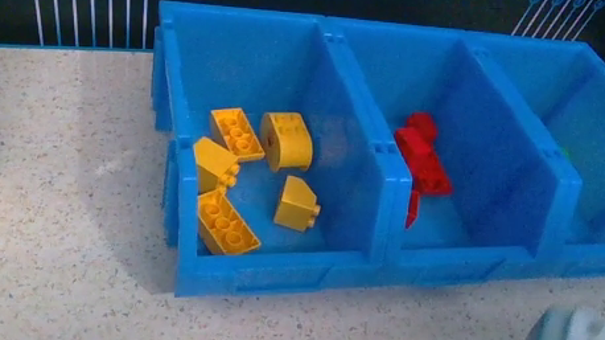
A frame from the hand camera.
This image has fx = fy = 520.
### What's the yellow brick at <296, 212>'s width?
roughly 3.5 centimeters

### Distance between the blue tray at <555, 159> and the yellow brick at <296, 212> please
roughly 21.0 centimeters

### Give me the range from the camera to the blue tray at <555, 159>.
roughly 40.7 centimeters

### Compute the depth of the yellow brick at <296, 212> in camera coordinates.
roughly 43.6 centimeters

